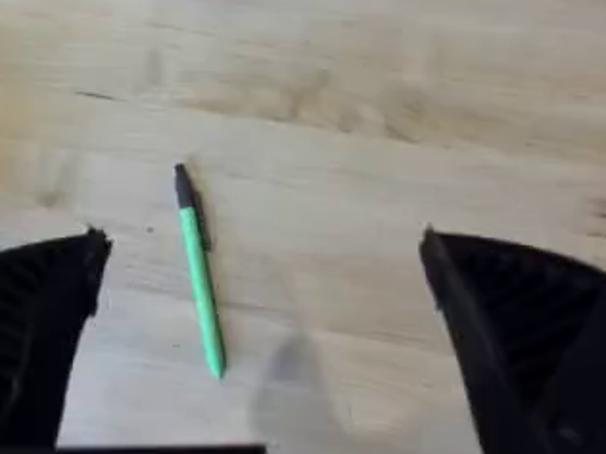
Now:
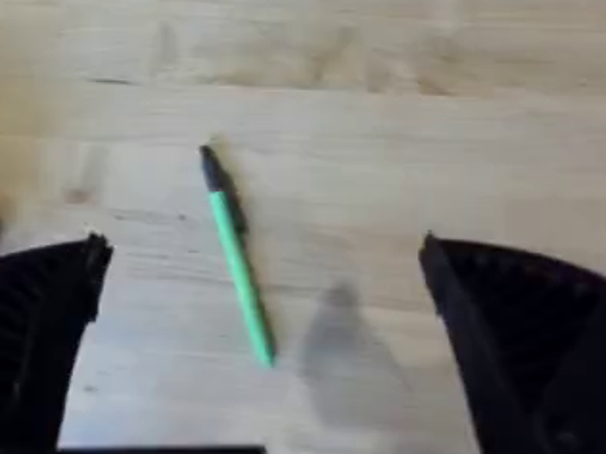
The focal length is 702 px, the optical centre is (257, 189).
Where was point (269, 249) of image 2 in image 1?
[230, 267]
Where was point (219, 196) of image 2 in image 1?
[189, 212]
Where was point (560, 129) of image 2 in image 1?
[509, 182]
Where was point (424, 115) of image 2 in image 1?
[388, 158]
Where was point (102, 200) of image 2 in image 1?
[72, 205]
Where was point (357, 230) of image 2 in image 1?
[317, 257]
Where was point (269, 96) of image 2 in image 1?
[245, 125]
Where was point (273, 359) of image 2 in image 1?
[223, 372]
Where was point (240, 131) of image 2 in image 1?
[214, 154]
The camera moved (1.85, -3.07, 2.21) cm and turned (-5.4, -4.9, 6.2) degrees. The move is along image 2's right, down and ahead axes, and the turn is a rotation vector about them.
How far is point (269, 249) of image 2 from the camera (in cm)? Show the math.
Match in image 1: (230, 267)
Lens distortion: small
Without the rotation = (230, 267) rotated by (5.4, 4.9, -6.2) degrees = (295, 200)
Shift in y = 200 − 249 = -49 px
Pixels from centre = 200 − 189 = 11 px
Depth = (focal length × move down − pixels from centre × move ahead) / shift = (702 × (-3.07) − 11 × 2.21) / (-49) = (-2155.14 − 24.31) / (-49) = -2179.45 / (-49) = 44.5 cm
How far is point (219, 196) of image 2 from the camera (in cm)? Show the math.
Match in image 1: (189, 212)
Lens distortion: small
Without the rotation = (189, 212) rotated by (5.4, 4.9, -6.2) degrees = (248, 150)
Shift in y = 150 − 196 = -46 px
Pixels from centre = 150 − 189 = -39 px
Depth = (focal length × move down − pixels from centre × move ahead) / shift = (702 × (-3.07) − (-39) × 2.21) / (-46) = (-2155.14 − (-86.19)) / (-46) = -2068.95 / (-46) = 45.0 cm
